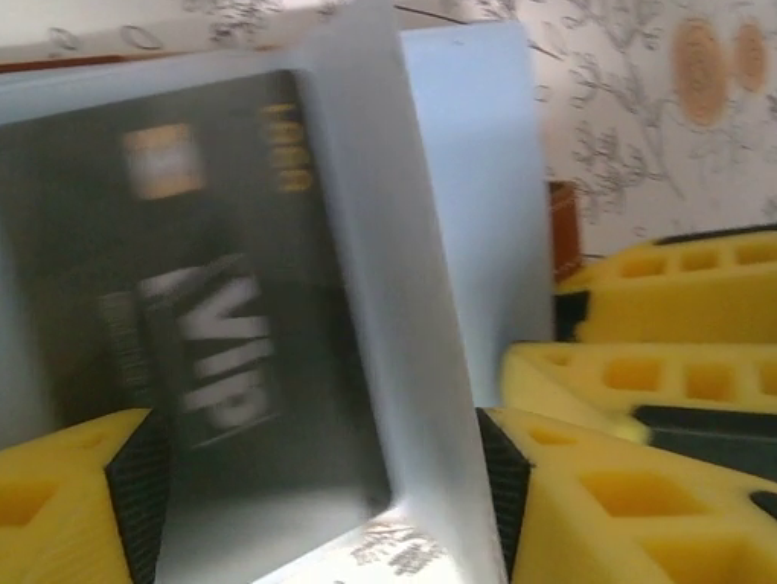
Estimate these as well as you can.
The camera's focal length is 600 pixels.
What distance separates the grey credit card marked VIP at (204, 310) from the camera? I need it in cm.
10.0 cm
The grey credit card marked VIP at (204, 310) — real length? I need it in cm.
3.0 cm
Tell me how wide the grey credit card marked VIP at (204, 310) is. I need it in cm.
1.9 cm
